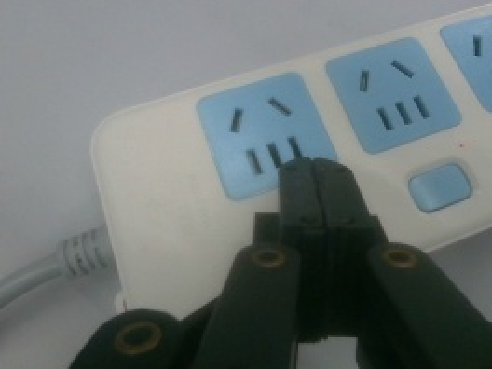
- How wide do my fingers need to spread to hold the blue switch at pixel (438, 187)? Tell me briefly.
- Approximately 1.1 centimeters.
